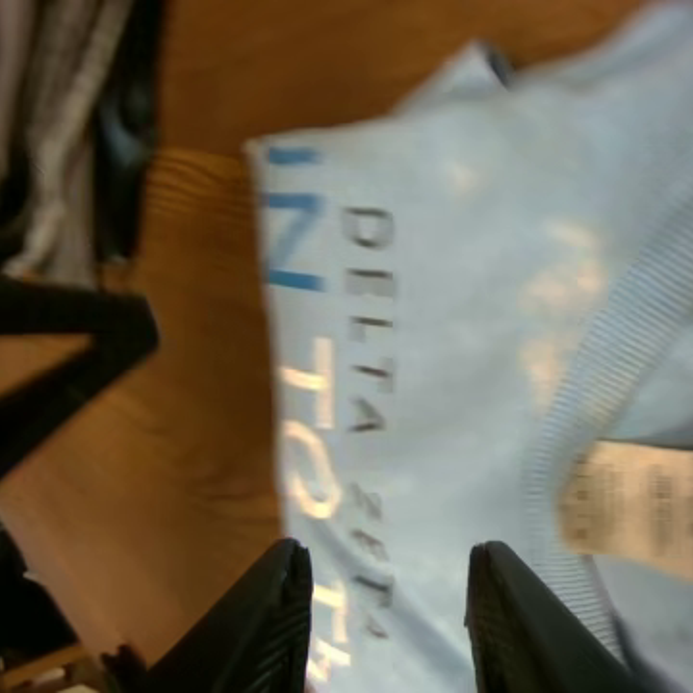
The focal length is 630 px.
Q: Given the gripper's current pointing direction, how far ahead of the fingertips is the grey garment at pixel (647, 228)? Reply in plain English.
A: 7.1 centimetres.
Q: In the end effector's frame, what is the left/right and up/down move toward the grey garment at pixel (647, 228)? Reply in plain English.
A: Shift 6.0 centimetres to the right and 3.6 centimetres up.
